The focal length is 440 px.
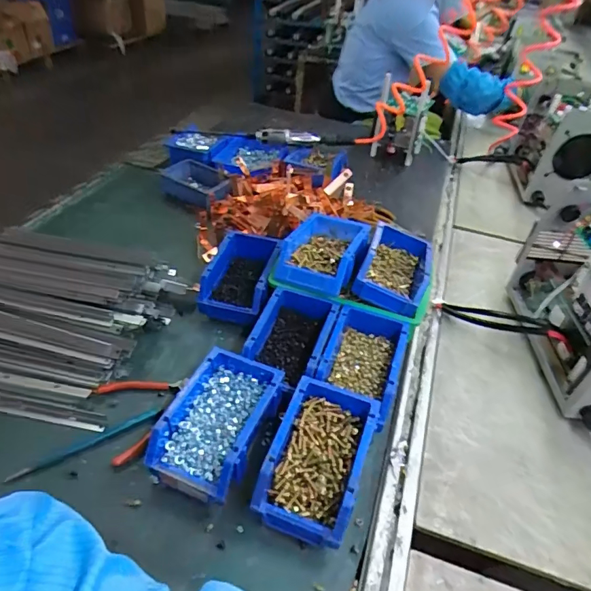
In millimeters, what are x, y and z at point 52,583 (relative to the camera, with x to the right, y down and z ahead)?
(-148, 176, 270)

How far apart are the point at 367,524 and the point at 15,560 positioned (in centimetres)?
35.0

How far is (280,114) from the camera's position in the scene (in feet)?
4.765

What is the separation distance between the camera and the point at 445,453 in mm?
579

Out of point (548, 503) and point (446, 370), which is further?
point (446, 370)

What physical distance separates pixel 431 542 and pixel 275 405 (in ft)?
0.762

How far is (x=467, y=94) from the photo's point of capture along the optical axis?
1446 millimetres

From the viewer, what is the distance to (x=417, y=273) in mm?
710

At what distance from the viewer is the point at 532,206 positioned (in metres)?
1.114

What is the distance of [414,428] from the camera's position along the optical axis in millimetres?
615

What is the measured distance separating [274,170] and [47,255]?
507mm

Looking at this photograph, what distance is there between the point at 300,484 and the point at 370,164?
0.974m

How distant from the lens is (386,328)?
25.52 inches

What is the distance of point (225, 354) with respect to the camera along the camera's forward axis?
0.572 metres

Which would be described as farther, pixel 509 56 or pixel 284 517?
pixel 509 56

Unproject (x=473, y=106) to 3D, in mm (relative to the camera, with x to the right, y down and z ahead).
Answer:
(602, -638, 1495)

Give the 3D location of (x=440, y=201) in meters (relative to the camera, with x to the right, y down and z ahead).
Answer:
(0.350, -0.227, 1.071)

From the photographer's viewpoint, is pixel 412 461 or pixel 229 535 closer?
pixel 229 535

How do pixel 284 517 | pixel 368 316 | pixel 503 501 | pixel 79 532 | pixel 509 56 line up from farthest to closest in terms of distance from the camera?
1. pixel 509 56
2. pixel 368 316
3. pixel 503 501
4. pixel 284 517
5. pixel 79 532

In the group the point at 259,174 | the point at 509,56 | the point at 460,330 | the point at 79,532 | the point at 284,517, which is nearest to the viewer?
the point at 79,532

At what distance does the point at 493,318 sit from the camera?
722 millimetres

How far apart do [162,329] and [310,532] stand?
14.76 inches

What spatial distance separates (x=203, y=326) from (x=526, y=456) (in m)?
0.492
